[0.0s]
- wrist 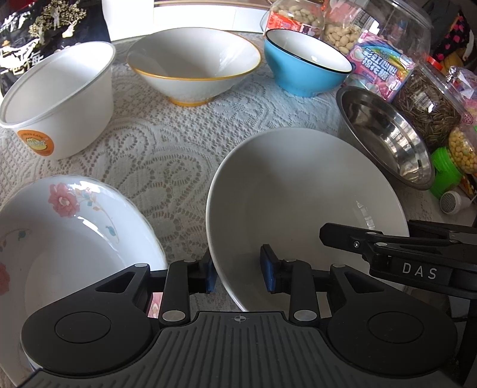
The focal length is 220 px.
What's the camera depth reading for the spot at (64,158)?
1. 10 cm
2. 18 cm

2. 18 cm

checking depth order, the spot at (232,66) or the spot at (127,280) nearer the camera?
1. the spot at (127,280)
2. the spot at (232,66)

1. the spot at (127,280)

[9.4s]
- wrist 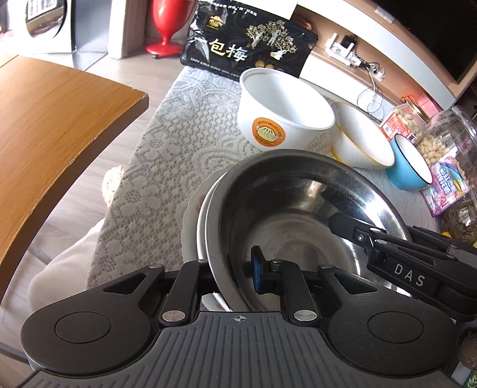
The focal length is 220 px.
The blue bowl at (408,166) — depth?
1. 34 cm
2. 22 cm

1. 34 cm

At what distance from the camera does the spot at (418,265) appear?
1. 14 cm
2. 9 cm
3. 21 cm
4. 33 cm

2. 9 cm

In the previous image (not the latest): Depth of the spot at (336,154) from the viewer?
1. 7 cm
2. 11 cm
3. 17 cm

3. 17 cm

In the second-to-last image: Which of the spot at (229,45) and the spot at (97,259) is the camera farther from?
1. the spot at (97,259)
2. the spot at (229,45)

2. the spot at (229,45)

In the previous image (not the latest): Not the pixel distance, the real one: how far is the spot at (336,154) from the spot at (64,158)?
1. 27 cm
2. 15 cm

1. 27 cm

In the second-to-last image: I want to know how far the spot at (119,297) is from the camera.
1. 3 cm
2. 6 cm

2. 6 cm

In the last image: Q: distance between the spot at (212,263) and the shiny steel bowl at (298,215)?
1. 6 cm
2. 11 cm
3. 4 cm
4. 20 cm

2. 11 cm

